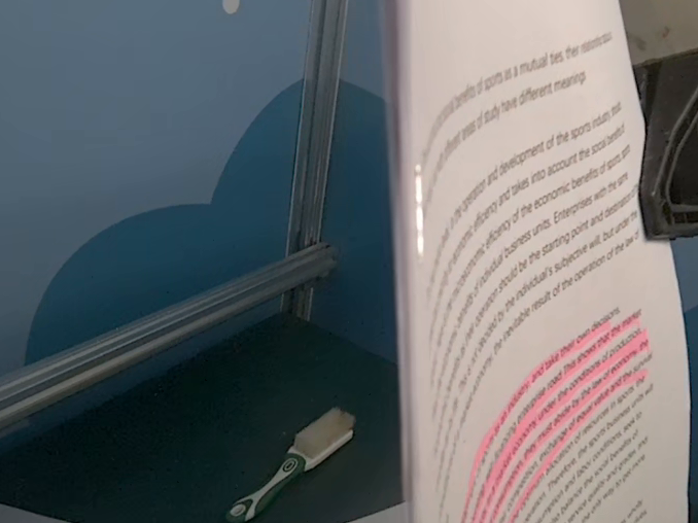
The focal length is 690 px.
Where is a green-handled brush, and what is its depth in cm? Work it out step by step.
Position in the image: (326, 432)
Edges: (227, 514), (350, 414)
Size in pixels = √((350 − 227)² + (514 − 414)²) = 159 px
Real size ≈ 16.8 cm
Distance from the camera = focal length × real size / size in pixels = 690 × 16.8 / 159 = 72.9 cm
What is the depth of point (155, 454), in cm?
69.7
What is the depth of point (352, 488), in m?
0.714
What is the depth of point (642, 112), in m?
0.257
